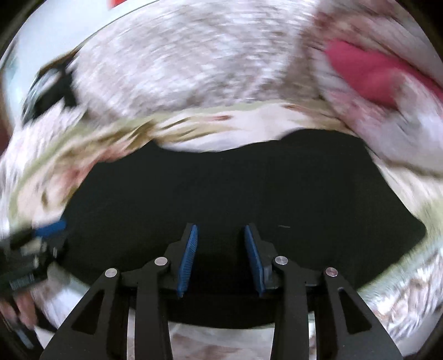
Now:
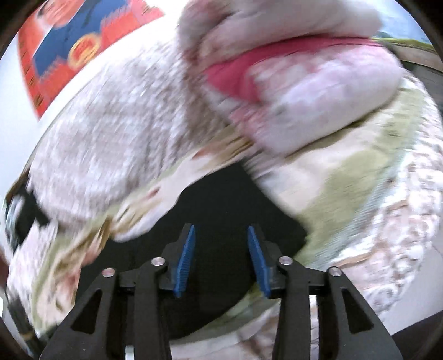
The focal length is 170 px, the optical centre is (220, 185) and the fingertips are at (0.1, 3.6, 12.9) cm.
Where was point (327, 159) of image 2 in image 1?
[424, 189]
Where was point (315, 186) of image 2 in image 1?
[415, 204]
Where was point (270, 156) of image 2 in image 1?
[371, 150]
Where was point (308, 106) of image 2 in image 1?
[431, 138]
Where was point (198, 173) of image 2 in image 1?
[294, 123]
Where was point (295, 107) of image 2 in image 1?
[424, 131]
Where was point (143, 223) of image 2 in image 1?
[209, 141]
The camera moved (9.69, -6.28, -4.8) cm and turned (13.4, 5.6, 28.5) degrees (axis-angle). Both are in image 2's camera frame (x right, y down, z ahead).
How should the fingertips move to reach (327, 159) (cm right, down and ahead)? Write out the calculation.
Same point in image 1: (424, 189)
Lens distortion: too large to triangulate
Depth by eye: about 17.6 cm
Right of the camera: about 13.0 cm
Down from the camera: about -3.1 cm
From the fingertips = (right, down, depth) - fingertips = (13.0, -3.1, 17.6) - (0.1, 3.6, 12.9) = (12.9, -6.7, 4.7) cm
Would the fingertips close on that exact spot? no
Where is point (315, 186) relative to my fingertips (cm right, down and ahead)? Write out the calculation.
Same point in image 1: (415, 204)
Lens distortion: too large to triangulate
Depth by eye: about 16.4 cm
Right of the camera: about 10.3 cm
Down from the camera: about 0.1 cm
From the fingertips = (right, down, depth) - fingertips = (10.3, 0.1, 16.4) - (0.1, 3.6, 12.9) = (10.2, -3.5, 3.5) cm
Would the fingertips close on that exact spot? no
